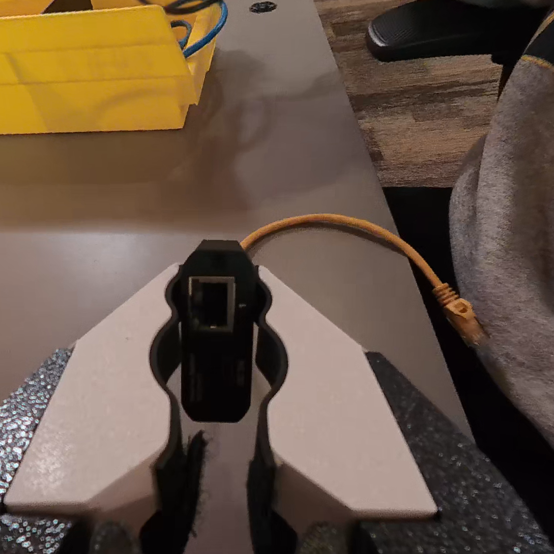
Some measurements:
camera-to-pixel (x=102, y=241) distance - 290 mm.
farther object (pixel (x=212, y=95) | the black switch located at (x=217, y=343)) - Pixel (x=212, y=95).
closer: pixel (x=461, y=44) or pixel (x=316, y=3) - Pixel (x=461, y=44).
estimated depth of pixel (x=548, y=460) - 249 mm.
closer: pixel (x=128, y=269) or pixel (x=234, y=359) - Pixel (x=234, y=359).
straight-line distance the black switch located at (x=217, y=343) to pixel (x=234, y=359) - 7 mm.
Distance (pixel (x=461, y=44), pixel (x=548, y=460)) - 356 mm.
